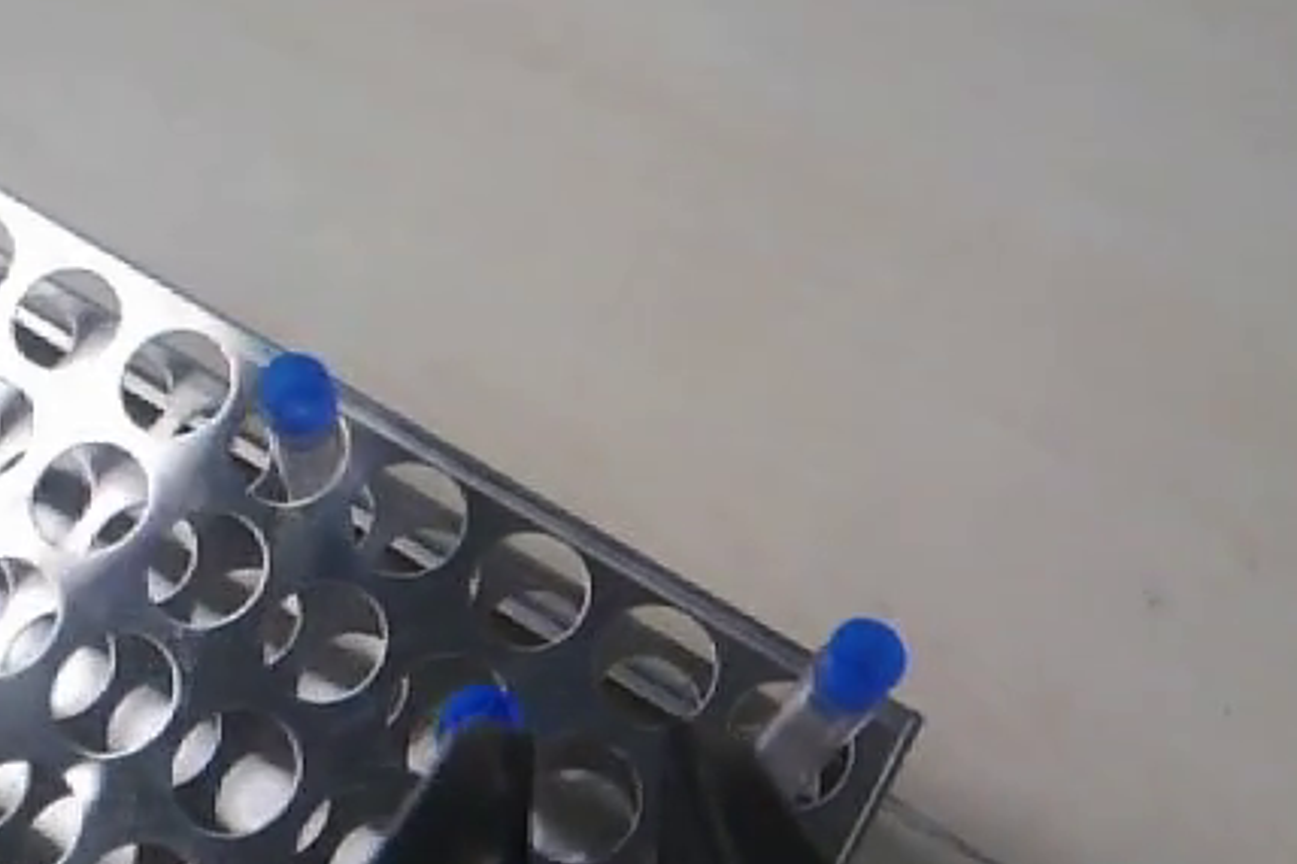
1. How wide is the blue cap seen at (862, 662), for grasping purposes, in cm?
Roughly 1.2 centimeters.
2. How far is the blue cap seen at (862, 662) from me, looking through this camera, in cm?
Approximately 21.9 centimeters.
